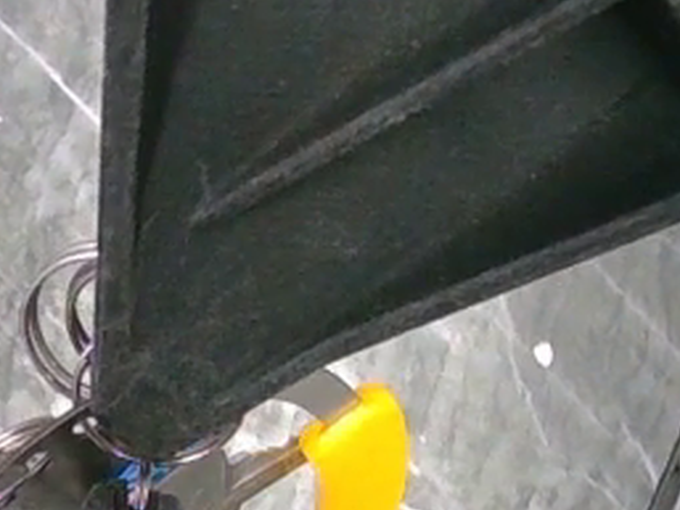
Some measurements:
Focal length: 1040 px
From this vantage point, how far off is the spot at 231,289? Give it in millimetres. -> around 114 mm
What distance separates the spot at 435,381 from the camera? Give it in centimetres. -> around 48.7 cm
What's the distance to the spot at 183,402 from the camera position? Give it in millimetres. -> around 122 mm
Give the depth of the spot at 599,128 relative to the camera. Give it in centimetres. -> around 10.8 cm
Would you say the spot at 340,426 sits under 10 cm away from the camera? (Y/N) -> N
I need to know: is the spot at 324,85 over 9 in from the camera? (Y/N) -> N
